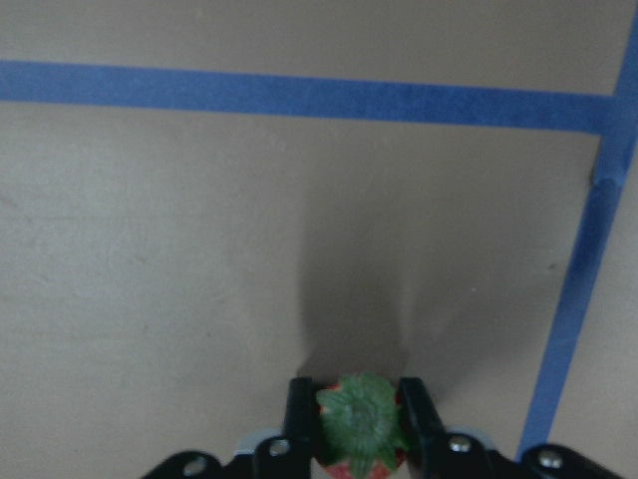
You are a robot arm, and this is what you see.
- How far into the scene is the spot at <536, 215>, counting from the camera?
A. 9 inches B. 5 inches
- B. 5 inches
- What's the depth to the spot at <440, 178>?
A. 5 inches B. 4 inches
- A. 5 inches
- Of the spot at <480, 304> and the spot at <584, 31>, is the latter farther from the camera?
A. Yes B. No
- B. No
